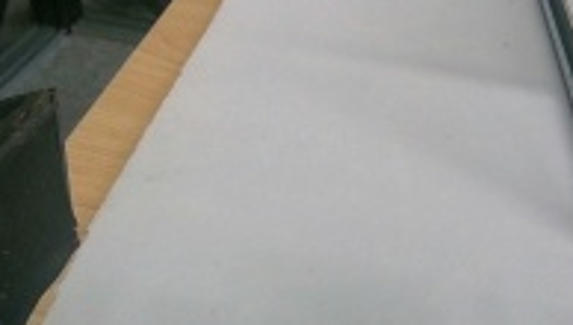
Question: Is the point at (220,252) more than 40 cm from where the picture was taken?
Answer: No.

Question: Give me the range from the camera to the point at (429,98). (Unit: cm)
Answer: 21.9 cm.

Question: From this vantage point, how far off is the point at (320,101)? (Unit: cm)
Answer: 21.3 cm.

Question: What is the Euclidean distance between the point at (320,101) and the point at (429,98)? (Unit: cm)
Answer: 3.8 cm.

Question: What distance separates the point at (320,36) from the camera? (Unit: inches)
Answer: 9.7 in.

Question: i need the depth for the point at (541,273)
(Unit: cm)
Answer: 16.7 cm.

